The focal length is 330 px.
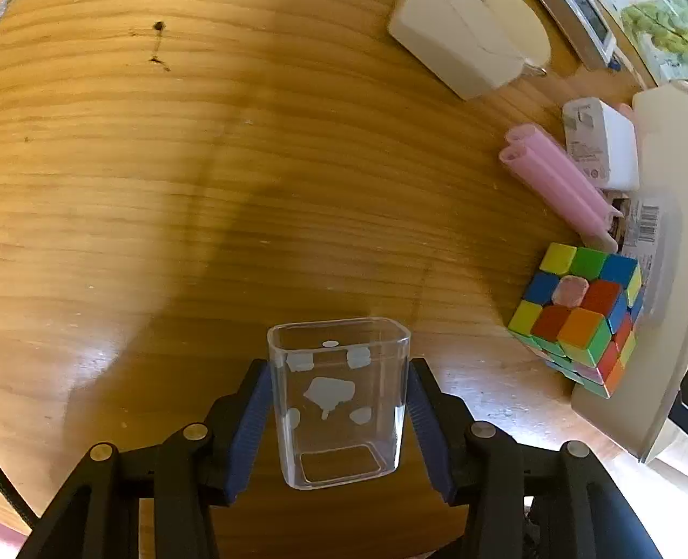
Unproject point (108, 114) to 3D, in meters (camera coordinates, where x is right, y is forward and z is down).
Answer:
(-0.098, 0.100, -0.069)

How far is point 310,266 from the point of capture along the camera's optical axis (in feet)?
0.458

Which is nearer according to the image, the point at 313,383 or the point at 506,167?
the point at 313,383

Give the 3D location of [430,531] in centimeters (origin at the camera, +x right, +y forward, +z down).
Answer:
(7.4, 21.3, 21.2)

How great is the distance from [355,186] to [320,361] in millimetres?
75

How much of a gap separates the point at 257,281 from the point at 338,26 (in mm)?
123

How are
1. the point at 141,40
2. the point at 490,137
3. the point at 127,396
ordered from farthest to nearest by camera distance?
the point at 490,137, the point at 127,396, the point at 141,40

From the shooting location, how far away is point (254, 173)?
0.125 m

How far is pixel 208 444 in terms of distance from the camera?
0.069 meters

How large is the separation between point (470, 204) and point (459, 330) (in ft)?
0.220

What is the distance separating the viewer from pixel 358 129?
0.134 m

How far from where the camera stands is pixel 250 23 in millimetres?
109

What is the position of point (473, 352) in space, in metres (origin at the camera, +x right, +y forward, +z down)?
(0.075, 0.178, 0.042)

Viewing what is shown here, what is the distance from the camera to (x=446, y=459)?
0.069 metres

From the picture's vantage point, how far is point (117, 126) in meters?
0.103

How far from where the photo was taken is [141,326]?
0.122 m

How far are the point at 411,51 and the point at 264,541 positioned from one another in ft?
0.982

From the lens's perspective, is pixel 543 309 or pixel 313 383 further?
pixel 543 309

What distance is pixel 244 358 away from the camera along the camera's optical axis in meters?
0.139

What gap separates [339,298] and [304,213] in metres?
0.040

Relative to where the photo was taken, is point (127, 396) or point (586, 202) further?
point (586, 202)

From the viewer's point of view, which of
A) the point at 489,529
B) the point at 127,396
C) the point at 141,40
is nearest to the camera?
the point at 489,529
